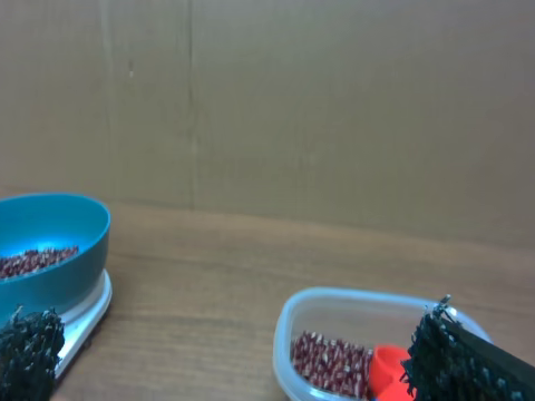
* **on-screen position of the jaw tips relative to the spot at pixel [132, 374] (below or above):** Above.
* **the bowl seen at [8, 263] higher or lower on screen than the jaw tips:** Higher.
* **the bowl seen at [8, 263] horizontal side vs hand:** Left.
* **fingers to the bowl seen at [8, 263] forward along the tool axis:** 24.7 centimetres.
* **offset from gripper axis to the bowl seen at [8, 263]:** Left 25.1 centimetres, down 15.2 centimetres.
